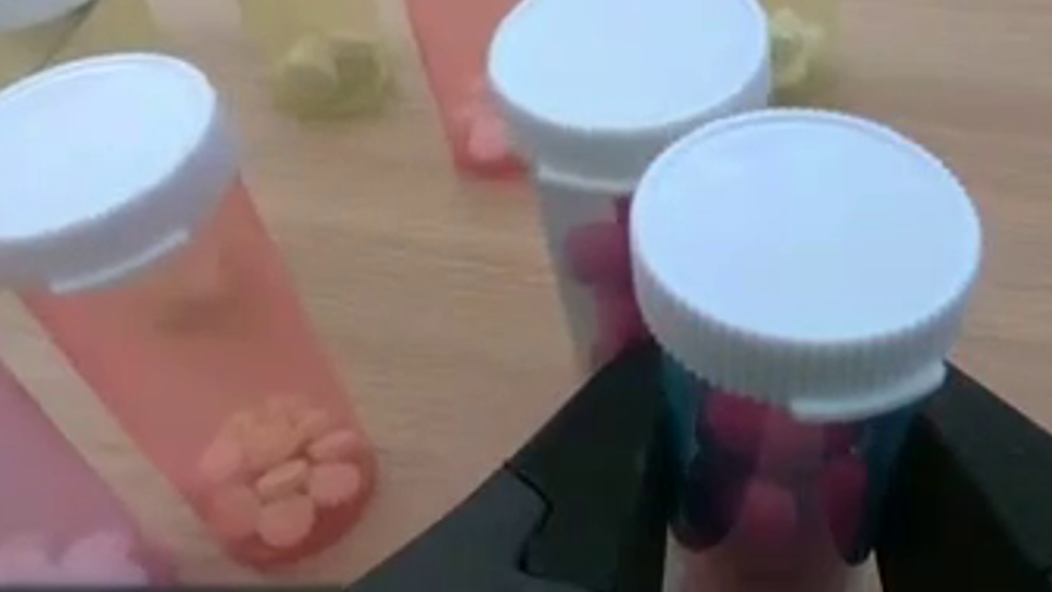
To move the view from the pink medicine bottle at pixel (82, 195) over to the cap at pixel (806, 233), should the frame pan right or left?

right

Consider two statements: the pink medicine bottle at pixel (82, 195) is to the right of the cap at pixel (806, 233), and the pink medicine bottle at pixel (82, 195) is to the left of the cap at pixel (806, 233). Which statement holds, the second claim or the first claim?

the second claim

